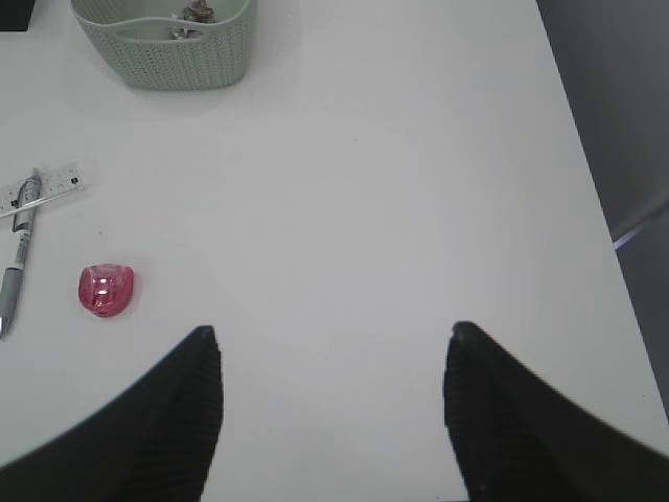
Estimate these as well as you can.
Looking at this shot, are the fingertips on the right side of the pink pencil sharpener @ 106,290? Answer: yep
For lining up with the pen @ 18,261, which lateral direction is correct for the gripper? Answer: left
gripper moves left: farther from the ruler @ 47,187? Answer: nope
On screen, must the pink pencil sharpener @ 106,290 move down or up to reach the ruler @ 47,187? Answer: up
